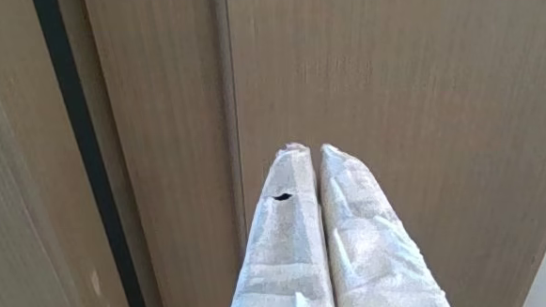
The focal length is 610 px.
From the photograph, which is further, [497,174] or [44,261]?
[497,174]

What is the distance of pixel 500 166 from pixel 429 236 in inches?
2.38

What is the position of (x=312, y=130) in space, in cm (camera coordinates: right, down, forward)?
(1.9, -1.1, 31.0)

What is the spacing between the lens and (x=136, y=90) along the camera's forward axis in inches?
12.05

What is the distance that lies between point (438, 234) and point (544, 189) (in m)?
0.06

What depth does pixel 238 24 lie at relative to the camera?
0.893ft

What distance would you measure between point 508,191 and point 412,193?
0.06 meters

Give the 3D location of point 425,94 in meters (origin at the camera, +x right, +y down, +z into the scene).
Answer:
(0.073, -0.028, 0.301)

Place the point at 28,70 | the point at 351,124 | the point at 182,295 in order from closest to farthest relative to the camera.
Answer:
the point at 28,70 < the point at 351,124 < the point at 182,295

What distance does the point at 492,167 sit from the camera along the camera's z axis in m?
0.33

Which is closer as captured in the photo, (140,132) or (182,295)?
(140,132)

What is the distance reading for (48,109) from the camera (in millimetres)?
272

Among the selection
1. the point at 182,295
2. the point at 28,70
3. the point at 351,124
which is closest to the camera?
the point at 28,70

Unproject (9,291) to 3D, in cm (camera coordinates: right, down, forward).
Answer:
(-13.0, 6.8, 29.4)

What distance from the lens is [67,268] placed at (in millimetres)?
285

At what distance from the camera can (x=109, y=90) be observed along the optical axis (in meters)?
0.31

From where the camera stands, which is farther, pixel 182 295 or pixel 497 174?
pixel 182 295

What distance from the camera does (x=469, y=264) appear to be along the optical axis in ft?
1.26

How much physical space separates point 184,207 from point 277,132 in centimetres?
8.3

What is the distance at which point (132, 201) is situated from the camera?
354 mm

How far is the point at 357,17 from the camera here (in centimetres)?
27.4

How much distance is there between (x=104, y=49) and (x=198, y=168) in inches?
3.29

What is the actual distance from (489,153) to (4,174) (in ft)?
0.78
